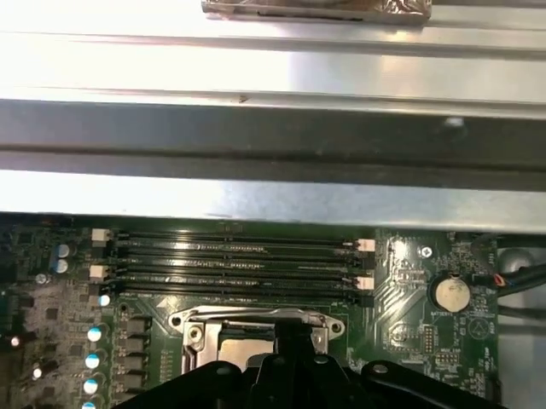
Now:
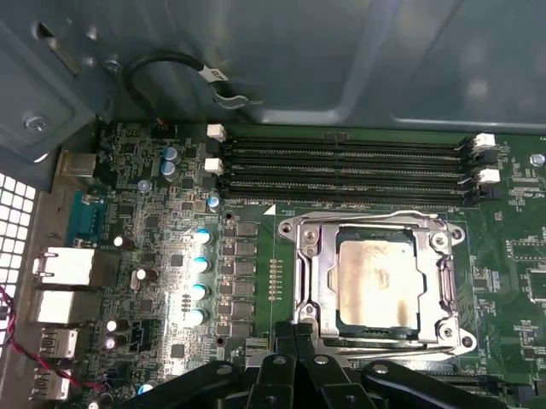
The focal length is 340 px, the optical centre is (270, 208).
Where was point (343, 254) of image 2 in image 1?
[224, 351]
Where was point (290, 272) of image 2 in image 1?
[179, 362]
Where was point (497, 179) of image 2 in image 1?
[371, 286]
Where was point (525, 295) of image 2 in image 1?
hidden
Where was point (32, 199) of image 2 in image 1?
out of view
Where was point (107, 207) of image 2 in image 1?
[9, 299]
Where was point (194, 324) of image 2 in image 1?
out of view
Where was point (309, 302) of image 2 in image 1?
hidden
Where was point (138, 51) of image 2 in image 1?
out of view
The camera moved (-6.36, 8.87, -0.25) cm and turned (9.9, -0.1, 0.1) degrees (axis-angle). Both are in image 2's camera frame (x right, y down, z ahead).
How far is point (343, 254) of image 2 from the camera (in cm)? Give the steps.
Same point in image 1: (224, 351)
Lens distortion: small
Corrected for the turn = (224, 351) rotated by (-9.9, 0.1, -0.1) degrees = (221, 426)
Disparity in y = 426 - 254 = 172 px
Pixels from centre = 426 - 208 = 218 px
Depth = (focal length · move down - pixels from centre · move ahead) / disparity = (340 · 8.87 - 218 · (-0.25)) / 172 = (3015.8 - (-54.5)) / 172 = 3070.3 / 172 = 17.9 cm
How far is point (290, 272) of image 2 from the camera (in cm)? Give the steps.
Same point in image 1: (179, 362)
Lens distortion: small
Corrected for the turn = (179, 362) rotated by (-9.9, 0.1, -0.1) degrees = (171, 440)
Disparity in y = 440 - 272 = 168 px
Pixels from centre = 440 - 208 = 232 px
Depth = (focal length · move down - pixels from centre · move ahead) / disparity = (340 · 8.87 - 232 · (-0.25)) / 168 = (3015.8 - (-58)) / 168 = 3073.8 / 168 = 18.3 cm
